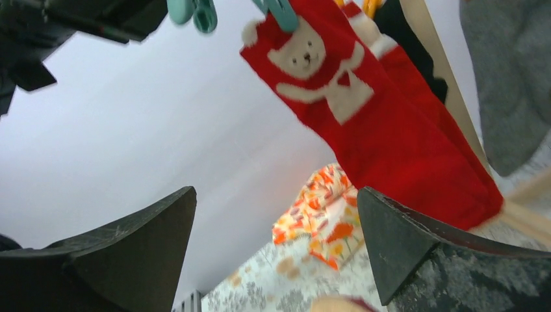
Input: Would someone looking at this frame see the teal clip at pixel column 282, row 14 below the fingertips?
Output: no
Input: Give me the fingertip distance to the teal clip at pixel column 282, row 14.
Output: 5.3 inches
